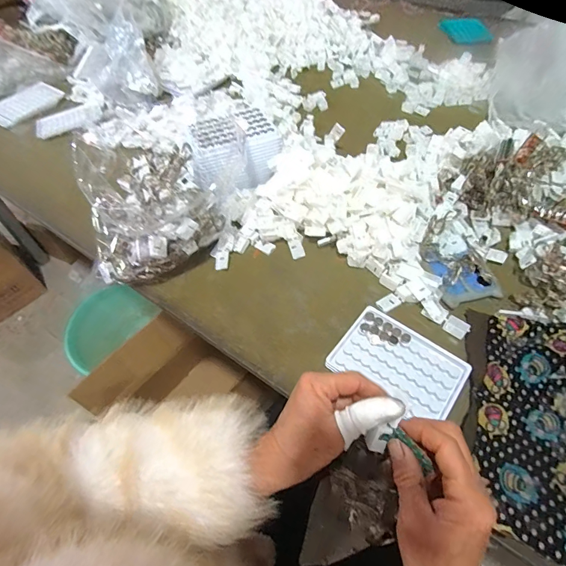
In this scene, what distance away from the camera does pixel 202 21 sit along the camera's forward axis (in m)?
0.944

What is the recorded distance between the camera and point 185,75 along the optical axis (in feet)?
2.583

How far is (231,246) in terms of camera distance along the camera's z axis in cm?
51.5

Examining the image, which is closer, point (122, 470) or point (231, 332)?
point (122, 470)

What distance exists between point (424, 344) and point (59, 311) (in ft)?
4.385

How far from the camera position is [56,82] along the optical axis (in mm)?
861

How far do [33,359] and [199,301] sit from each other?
114.1 cm

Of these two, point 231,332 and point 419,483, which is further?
point 231,332

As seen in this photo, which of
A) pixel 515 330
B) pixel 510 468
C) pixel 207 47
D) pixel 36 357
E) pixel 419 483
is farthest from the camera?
pixel 36 357

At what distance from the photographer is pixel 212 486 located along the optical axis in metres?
0.269

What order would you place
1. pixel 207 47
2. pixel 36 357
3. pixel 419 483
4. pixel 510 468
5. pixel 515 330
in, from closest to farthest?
pixel 419 483, pixel 510 468, pixel 515 330, pixel 207 47, pixel 36 357

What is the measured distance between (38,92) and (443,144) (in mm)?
876

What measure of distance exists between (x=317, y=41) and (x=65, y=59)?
623mm

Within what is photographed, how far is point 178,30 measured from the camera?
0.981 meters

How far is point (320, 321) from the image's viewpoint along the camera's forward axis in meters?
0.451

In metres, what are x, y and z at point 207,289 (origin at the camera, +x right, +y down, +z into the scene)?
(-0.102, 0.008, 0.482)

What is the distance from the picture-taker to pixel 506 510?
12.57 inches

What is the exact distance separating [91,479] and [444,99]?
0.848 meters

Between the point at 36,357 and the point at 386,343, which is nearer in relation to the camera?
the point at 386,343

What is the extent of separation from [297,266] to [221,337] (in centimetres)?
14.7

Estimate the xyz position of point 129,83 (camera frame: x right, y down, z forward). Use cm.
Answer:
(-30.7, -39.8, 71.9)

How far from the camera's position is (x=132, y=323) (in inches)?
51.08

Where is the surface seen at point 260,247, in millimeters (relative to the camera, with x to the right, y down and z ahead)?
(-32, -51, 520)
